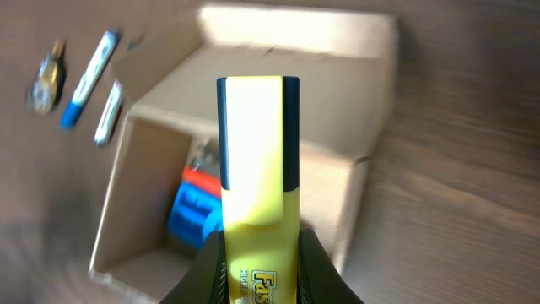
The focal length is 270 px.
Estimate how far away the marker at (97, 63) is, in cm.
36.2
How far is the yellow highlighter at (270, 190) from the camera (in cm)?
7.5
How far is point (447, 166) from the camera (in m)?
0.252
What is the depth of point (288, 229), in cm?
7.6
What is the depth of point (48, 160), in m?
0.374
